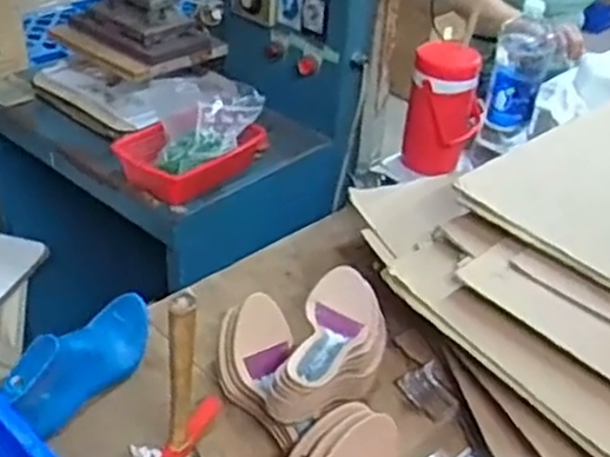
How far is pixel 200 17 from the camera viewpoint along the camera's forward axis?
1566 mm

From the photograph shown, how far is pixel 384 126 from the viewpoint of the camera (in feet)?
4.77

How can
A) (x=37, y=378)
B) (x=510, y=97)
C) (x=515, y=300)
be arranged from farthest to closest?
(x=510, y=97) > (x=515, y=300) > (x=37, y=378)

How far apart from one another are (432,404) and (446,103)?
0.58 meters

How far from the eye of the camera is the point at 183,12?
1.47 meters

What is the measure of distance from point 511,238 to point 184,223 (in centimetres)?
50.0

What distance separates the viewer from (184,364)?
0.82 metres

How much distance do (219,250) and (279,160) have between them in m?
0.22

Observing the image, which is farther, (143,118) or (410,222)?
(143,118)

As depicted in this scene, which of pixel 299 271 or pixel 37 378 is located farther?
pixel 299 271

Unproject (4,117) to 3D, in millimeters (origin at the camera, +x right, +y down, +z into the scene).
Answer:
(-558, -207, 1471)

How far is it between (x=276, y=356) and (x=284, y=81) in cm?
67.0

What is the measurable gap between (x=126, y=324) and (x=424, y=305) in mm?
383

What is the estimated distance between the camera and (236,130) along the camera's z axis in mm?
1224

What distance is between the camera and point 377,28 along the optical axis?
136.0cm

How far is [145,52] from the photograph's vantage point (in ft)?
4.60

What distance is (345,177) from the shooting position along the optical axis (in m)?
1.45

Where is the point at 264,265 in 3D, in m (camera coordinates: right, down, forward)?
(-0.063, 0.058, 1.233)

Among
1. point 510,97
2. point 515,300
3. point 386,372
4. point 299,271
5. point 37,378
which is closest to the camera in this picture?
point 37,378

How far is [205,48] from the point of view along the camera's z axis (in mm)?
1465

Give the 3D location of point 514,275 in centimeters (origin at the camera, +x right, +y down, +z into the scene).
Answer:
(26.7, 5.9, 100.7)

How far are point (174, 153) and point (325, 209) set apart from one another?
393 millimetres

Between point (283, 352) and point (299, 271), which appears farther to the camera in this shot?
point (299, 271)
